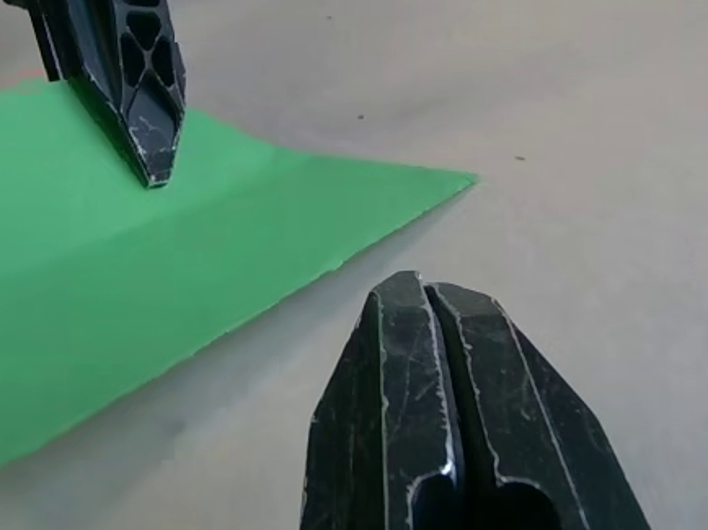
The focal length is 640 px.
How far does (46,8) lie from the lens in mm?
153

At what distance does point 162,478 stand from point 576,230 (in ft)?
0.382

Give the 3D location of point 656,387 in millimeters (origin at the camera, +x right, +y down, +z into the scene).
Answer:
(66, 27, 137)

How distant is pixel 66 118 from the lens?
0.152 meters

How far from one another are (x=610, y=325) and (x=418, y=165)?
0.071 meters

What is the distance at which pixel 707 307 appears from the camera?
15.0cm

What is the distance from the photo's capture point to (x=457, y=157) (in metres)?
0.190

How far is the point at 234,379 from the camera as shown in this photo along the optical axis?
0.140 m

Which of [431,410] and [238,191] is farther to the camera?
[238,191]

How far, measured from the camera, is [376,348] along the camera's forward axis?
0.239 feet

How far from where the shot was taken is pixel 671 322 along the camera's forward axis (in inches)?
5.81

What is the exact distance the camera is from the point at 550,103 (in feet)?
0.670

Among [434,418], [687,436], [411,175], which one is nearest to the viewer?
[434,418]

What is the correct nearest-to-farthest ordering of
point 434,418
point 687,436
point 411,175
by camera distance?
point 434,418, point 687,436, point 411,175

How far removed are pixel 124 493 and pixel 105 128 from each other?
0.083 metres

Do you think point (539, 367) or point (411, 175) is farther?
point (411, 175)

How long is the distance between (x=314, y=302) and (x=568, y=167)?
0.290 feet

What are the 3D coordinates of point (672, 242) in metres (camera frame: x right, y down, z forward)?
(0.084, -0.006, 0.164)

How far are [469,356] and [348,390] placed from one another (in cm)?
1.4

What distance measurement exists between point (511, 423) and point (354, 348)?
0.021 metres

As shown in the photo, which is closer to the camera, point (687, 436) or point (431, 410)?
point (431, 410)

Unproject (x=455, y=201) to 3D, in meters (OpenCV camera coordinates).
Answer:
(0.029, -0.018, 0.177)

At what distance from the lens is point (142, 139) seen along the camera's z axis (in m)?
0.153
